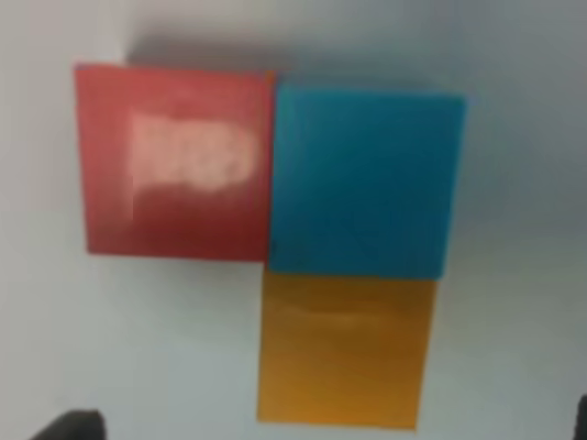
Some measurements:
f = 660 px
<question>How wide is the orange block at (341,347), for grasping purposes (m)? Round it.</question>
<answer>0.04 m</answer>
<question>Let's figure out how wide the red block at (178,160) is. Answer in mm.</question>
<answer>40 mm</answer>
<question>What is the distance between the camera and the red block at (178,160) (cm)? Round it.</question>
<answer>14 cm</answer>
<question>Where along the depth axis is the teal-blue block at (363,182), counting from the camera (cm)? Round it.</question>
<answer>14 cm</answer>
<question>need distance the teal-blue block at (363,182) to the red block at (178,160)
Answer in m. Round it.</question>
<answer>0.04 m</answer>
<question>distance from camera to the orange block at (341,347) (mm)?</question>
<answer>156 mm</answer>
